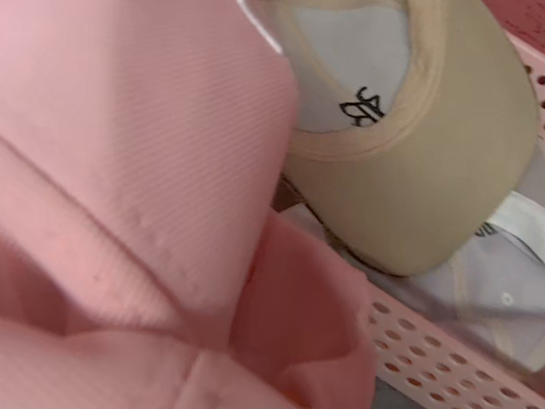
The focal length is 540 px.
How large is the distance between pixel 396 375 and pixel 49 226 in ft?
0.877

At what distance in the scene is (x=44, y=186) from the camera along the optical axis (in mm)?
77

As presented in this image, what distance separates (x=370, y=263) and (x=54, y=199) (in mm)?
270

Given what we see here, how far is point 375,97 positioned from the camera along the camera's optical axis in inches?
15.56

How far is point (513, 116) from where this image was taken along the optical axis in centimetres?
34.7

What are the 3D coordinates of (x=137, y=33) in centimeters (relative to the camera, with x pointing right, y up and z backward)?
(-2.2, 2.7, -9.0)

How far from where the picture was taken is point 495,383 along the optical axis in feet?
0.850

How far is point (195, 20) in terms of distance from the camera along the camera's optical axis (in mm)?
100

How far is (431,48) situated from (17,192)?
334 mm

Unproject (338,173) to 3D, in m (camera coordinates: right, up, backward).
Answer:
(0.043, 0.019, -0.338)

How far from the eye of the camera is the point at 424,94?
1.192ft

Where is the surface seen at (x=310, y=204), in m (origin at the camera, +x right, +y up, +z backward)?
(0.024, 0.001, -0.321)

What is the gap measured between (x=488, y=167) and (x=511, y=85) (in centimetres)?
5.3

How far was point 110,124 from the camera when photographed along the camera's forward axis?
82mm

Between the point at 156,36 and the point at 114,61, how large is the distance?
10 mm

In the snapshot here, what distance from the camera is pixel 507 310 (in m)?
0.343

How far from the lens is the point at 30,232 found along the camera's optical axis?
7.5cm
